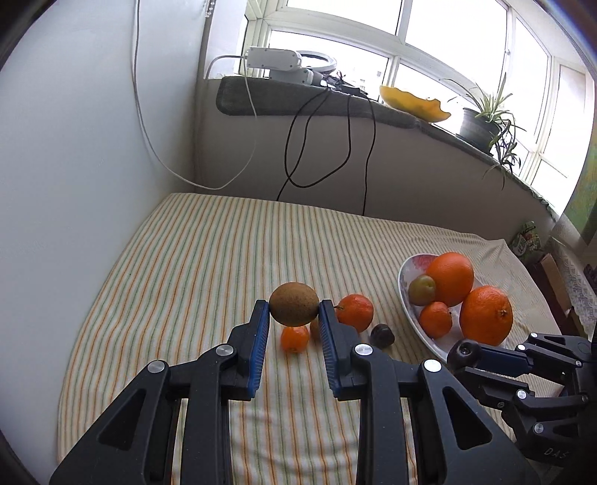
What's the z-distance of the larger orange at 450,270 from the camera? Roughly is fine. That's 21cm.
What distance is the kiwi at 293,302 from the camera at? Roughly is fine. It's roughly 11cm from the lens.
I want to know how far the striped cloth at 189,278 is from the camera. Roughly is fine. Roughly 22cm from the viewpoint.
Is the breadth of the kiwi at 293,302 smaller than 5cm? Yes
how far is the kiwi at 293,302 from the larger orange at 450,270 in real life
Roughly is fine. Approximately 20cm.
